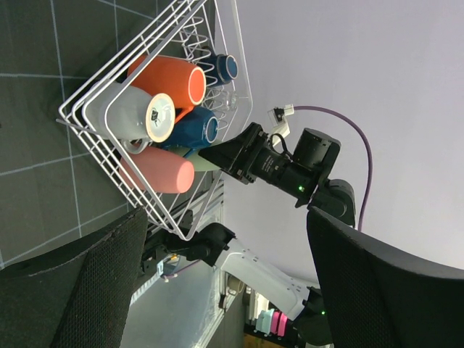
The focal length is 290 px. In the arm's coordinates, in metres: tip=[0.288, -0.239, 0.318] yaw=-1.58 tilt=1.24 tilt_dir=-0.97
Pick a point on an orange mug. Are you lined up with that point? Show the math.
Orange mug: at (176, 77)
Spot straight below the gripper: left of the image
Error right in the image: about 0.251 m
Error up in the image: about 0.074 m
Image right, in the arm's axes = (cos(yaw), sin(yaw)) = (cos(-1.58), sin(-1.58)) = (-0.009, -1.000)
Image up, in the arm's axes = (-sin(yaw), cos(yaw)) = (1.000, -0.009)
Move = error right * image right + error up * image up = 0.251 * (-0.009, -1.000) + 0.074 * (1.000, -0.009) = (0.072, -0.252) m
New position = tip + move = (0.288, -0.239) + (0.072, -0.252) = (0.360, -0.491) m
Length of the move = sqrt(0.072^2 + (-0.252)^2) = 0.262 m
Lined up (within 0.02 m)? 0.262 >= 0.02, so no
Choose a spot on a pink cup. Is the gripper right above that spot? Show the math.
Pink cup: at (168, 172)
Spot straight below the gripper: left of the image
Error right in the image: about 0.229 m
Error up in the image: about -0.064 m
Image right, in the arm's axes = (cos(yaw), sin(yaw)) = (cos(-1.58), sin(-1.58)) = (-0.009, -1.000)
Image up, in the arm's axes = (-sin(yaw), cos(yaw)) = (1.000, -0.009)
Move = error right * image right + error up * image up = 0.229 * (-0.009, -1.000) + (-0.064) * (1.000, -0.009) = (-0.066, -0.228) m
New position = tip + move = (0.288, -0.239) + (-0.066, -0.228) = (0.222, -0.467) m
Length of the move = sqrt((-0.066)^2 + (-0.228)^2) = 0.237 m
Lined up (within 0.02 m)? 0.237 >= 0.02, so no
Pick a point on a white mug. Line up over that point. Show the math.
White mug: at (139, 115)
Spot straight below the gripper: left of the image
Error right in the image: about 0.167 m
Error up in the image: about 0.028 m
Image right, in the arm's axes = (cos(yaw), sin(yaw)) = (cos(-1.58), sin(-1.58)) = (-0.009, -1.000)
Image up, in the arm's axes = (-sin(yaw), cos(yaw)) = (1.000, -0.009)
Move = error right * image right + error up * image up = 0.167 * (-0.009, -1.000) + 0.028 * (1.000, -0.009) = (0.026, -0.167) m
New position = tip + move = (0.288, -0.239) + (0.026, -0.167) = (0.314, -0.406) m
Length of the move = sqrt(0.026^2 + (-0.167)^2) = 0.169 m
Lined up to begin with (within 0.02 m)? 0.169 >= 0.02, so no
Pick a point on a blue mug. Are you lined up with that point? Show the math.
Blue mug: at (196, 130)
Spot straight below the gripper: left of the image
Error right in the image: about 0.295 m
Error up in the image: about -0.009 m
Image right, in the arm's axes = (cos(yaw), sin(yaw)) = (cos(-1.58), sin(-1.58)) = (-0.009, -1.000)
Image up, in the arm's axes = (-sin(yaw), cos(yaw)) = (1.000, -0.009)
Move = error right * image right + error up * image up = 0.295 * (-0.009, -1.000) + (-0.009) * (1.000, -0.009) = (-0.012, -0.295) m
New position = tip + move = (0.288, -0.239) + (-0.012, -0.295) = (0.276, -0.534) m
Length of the move = sqrt((-0.012)^2 + (-0.295)^2) = 0.295 m
Lined up (within 0.02 m)? 0.295 >= 0.02, so no
